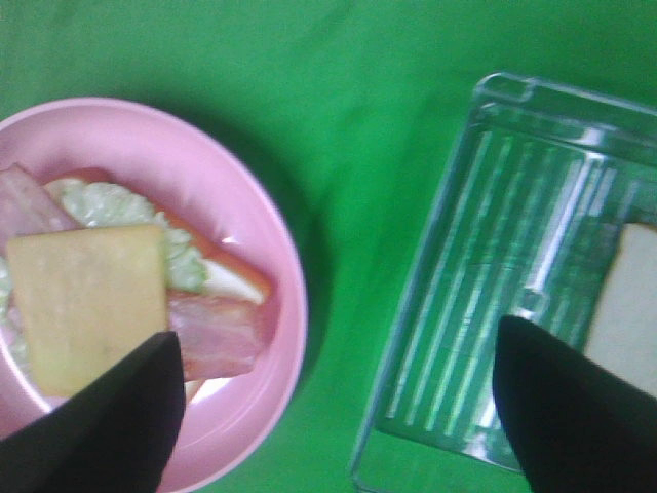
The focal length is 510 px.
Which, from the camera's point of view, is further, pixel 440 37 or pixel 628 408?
pixel 440 37

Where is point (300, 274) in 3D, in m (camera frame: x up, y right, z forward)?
(-0.023, -0.014, 0.248)

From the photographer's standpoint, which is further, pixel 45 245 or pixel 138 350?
pixel 45 245

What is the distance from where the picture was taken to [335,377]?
290 millimetres

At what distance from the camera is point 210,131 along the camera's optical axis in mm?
277

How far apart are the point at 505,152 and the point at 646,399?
0.19m

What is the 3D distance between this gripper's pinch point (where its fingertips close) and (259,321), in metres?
0.15

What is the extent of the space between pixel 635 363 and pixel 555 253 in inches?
2.42

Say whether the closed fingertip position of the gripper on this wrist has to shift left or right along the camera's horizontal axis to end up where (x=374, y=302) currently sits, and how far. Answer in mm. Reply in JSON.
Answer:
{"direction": "right", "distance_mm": 25}

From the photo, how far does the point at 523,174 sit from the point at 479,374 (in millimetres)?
110

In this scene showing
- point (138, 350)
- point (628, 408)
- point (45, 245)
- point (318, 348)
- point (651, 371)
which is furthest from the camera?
point (318, 348)

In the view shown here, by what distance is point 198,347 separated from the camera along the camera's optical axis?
25.9 cm

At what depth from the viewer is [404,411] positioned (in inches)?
11.33

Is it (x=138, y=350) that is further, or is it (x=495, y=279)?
(x=495, y=279)

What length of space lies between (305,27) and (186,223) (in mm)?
120

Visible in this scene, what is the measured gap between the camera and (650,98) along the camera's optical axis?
250 mm

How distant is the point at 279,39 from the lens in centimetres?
26.5

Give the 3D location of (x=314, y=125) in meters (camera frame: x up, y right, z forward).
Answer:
(0.054, -0.007, 0.270)

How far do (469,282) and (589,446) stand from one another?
0.20 m

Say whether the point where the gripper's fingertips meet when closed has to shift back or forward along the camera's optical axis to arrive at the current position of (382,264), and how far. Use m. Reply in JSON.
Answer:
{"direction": "forward", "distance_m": 0.157}

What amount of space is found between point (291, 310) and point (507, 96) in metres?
0.15

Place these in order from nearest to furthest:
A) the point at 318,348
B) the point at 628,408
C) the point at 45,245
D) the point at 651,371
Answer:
the point at 628,408
the point at 651,371
the point at 45,245
the point at 318,348

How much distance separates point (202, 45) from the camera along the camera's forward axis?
0.885 ft

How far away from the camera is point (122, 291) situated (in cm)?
25.9

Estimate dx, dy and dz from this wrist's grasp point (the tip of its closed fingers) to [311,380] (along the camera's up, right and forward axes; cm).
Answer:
(-5.5, -1.0, 17.1)

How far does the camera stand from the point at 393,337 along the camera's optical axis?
28.1cm

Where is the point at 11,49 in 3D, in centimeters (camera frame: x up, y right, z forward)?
(9.7, -17.2, 28.2)
